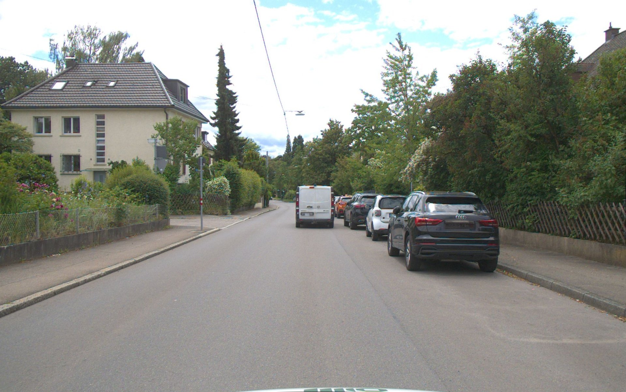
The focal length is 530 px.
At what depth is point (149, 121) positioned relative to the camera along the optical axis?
3871cm

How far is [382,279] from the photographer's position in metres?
9.62

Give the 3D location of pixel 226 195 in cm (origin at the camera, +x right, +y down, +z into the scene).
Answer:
(-666, 20, 3835)

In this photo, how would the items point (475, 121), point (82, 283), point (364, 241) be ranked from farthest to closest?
point (364, 241) → point (475, 121) → point (82, 283)

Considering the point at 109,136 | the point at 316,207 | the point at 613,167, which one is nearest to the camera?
the point at 613,167

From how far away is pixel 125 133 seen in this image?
127 feet

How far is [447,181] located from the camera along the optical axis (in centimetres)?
2160

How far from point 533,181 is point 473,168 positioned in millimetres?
4100

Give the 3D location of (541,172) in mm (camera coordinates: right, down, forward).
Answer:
(5962, -526, 14082)

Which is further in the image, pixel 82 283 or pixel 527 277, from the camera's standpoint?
pixel 527 277

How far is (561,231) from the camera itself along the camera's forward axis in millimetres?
12832

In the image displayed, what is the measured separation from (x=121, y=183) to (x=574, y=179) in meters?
17.8

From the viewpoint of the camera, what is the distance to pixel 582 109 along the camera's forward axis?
12856mm

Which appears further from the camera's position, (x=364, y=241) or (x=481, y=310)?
(x=364, y=241)

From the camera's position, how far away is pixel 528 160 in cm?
1447

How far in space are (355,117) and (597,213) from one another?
2061 inches

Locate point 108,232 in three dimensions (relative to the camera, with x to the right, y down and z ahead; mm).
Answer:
(-6194, 1119, 15574)

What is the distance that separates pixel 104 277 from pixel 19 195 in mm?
3483

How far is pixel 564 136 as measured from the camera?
14354mm

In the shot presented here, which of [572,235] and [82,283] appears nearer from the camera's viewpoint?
[82,283]

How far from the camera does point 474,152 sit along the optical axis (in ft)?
52.9

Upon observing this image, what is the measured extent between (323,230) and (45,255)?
40.1 feet

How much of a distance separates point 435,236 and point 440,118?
31.2 feet
